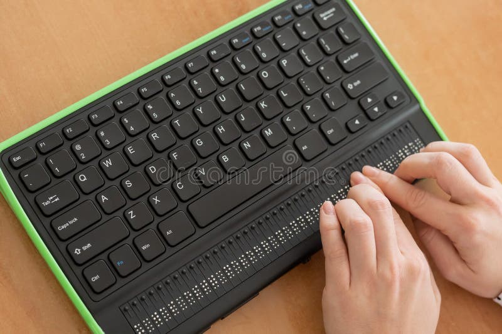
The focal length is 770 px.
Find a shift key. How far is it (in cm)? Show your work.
Pixel: (98, 240)
Edges: (71, 256), (125, 225)
Apparent size = √((125 - 71)² + (256 - 225)²) = 62 px
True size ≈ 4.3 cm
Distance = focal length × true size / apparent size = 770 × 4.3 / 62 = 53.4 cm
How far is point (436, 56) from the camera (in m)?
0.658
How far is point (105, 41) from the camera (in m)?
0.604
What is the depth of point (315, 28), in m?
0.604
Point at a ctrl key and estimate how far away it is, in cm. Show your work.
Pixel: (99, 276)
Edges: (91, 264), (107, 287)
Apparent size = √((107 - 91)² + (287 - 264)²) = 28 px
True size ≈ 2.0 cm
Distance = focal length × true size / apparent size = 770 × 2.0 / 28 = 55.0 cm
